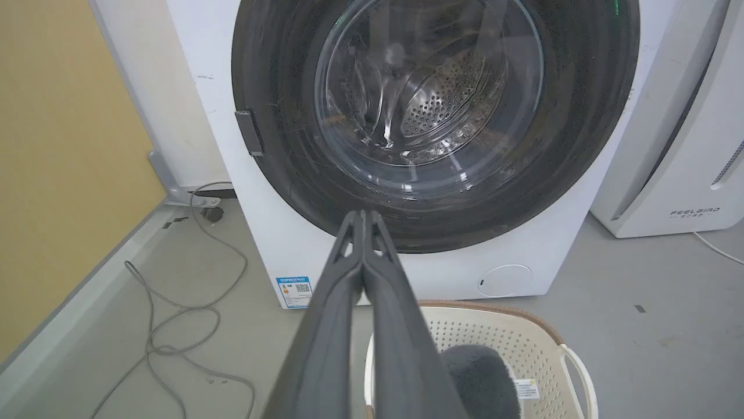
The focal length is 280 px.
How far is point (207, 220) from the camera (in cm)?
101.5
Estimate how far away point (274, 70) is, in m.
0.340
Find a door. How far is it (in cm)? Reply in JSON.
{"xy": [279, 105], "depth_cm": 36.5}
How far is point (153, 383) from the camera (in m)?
0.571
